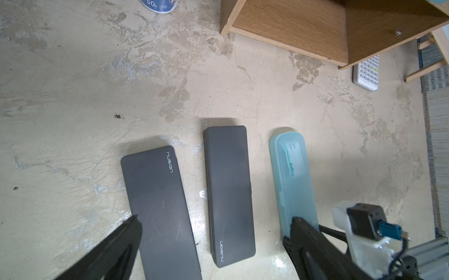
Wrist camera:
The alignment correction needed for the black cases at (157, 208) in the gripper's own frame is 0.079 metres left and 0.084 metres down.
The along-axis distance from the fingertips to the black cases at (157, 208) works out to 0.082 metres.
